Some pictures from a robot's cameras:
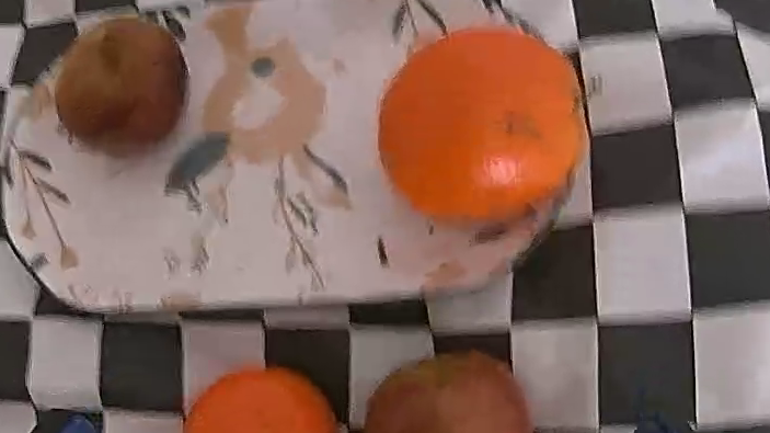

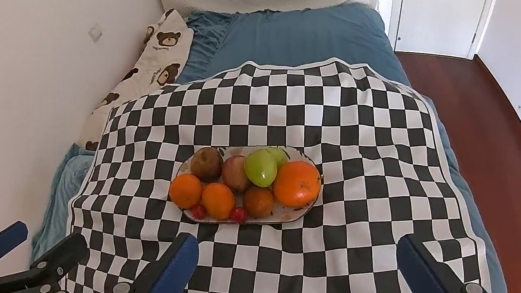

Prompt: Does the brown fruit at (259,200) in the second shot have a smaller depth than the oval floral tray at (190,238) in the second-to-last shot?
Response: Nope

